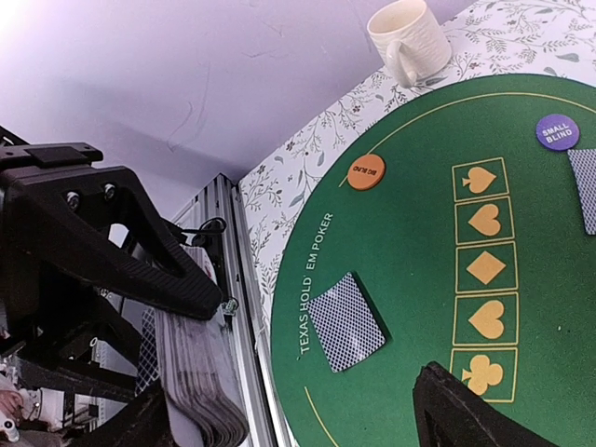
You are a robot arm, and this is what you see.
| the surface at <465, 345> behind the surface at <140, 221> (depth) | 4.0 inches |
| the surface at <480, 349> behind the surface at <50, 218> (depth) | 5.3 inches |
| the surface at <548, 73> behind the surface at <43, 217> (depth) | 7.4 inches |
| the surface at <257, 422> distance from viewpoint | 12.1 inches |
